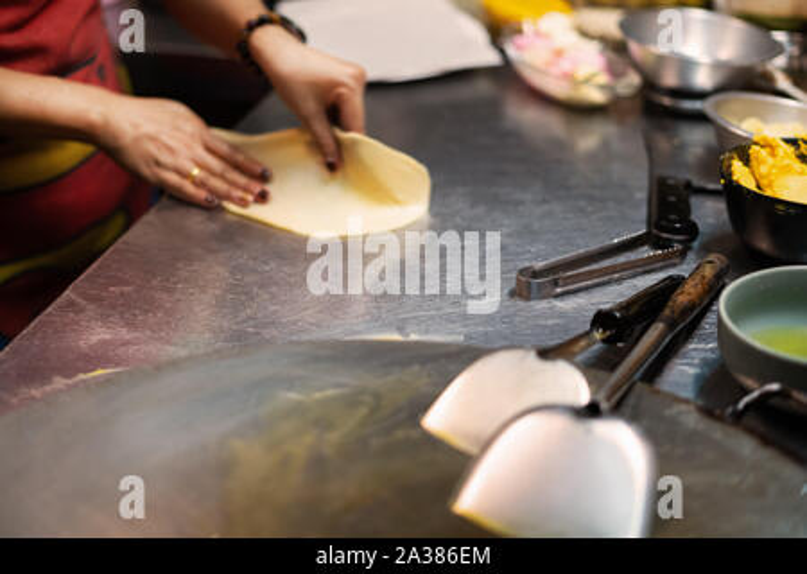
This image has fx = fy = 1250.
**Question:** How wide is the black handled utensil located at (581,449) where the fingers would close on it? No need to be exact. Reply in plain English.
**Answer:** Maybe 0.1 m.

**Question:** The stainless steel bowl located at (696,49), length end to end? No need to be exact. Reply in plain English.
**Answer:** About 0.2 m.

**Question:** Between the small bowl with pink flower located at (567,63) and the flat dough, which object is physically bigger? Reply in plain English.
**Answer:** The flat dough is bigger.

